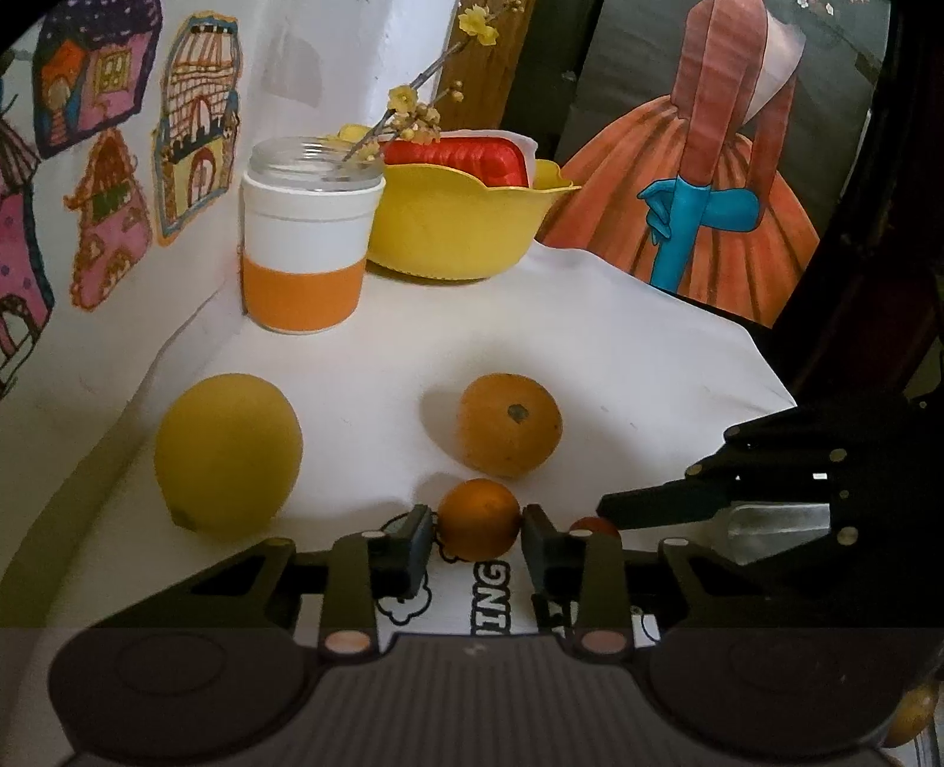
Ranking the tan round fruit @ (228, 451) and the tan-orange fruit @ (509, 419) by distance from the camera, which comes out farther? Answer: The tan-orange fruit.
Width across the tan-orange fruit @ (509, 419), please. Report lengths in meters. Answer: 0.047 m.
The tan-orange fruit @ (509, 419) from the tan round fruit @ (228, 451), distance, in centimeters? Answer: 11.2 cm.
